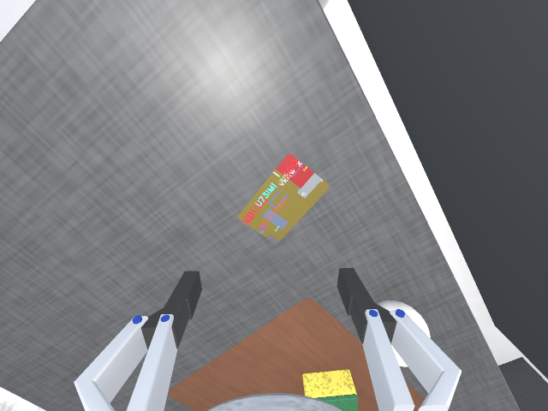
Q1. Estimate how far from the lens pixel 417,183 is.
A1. approximately 955 mm

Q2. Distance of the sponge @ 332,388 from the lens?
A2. approximately 333 mm

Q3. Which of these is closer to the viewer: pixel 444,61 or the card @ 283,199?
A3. the card @ 283,199

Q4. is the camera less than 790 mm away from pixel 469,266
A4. no

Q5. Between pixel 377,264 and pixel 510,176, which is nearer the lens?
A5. pixel 377,264

